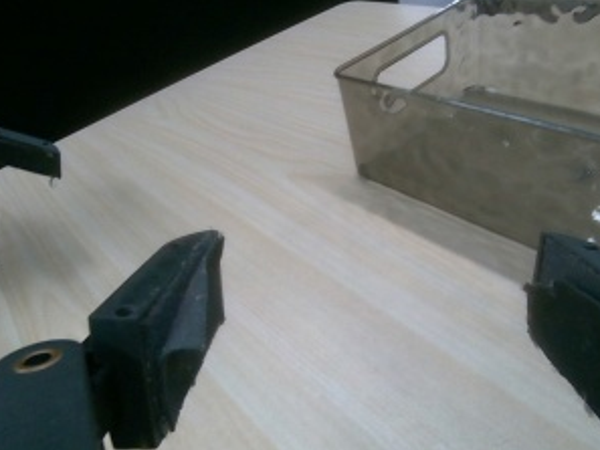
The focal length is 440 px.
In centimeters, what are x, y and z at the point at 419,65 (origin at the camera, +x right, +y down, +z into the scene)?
(11.9, -15.9, 42.9)

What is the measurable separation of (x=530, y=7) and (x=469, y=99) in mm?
80

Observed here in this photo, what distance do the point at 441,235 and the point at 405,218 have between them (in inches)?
1.06

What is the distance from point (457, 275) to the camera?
8.89 inches

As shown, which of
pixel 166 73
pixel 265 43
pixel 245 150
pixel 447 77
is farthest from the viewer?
pixel 166 73

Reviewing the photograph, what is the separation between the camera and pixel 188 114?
46.8cm

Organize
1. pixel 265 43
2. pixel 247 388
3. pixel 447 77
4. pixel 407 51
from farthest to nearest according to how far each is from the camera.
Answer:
pixel 265 43 → pixel 447 77 → pixel 407 51 → pixel 247 388

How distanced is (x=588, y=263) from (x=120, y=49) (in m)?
1.068

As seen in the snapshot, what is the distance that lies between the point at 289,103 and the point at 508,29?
0.668ft

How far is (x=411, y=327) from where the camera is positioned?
0.210 meters

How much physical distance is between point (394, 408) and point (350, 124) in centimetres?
17.3

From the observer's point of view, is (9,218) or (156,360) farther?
(9,218)

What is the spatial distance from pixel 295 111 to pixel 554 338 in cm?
36.2

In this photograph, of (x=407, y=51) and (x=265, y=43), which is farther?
(x=265, y=43)

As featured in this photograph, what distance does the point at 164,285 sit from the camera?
0.076 metres

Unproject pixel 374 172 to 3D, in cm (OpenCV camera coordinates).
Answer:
(5.1, -3.5, 29.3)

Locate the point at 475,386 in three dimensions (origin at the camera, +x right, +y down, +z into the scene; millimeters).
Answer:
(74, 68, 180)

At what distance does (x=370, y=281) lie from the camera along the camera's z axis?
0.238 meters

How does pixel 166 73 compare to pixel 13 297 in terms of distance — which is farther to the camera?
pixel 166 73

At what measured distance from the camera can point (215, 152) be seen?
15.44 inches

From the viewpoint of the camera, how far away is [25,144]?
0.297 m

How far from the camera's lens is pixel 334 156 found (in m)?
0.342

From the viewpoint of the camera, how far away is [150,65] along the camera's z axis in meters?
1.034
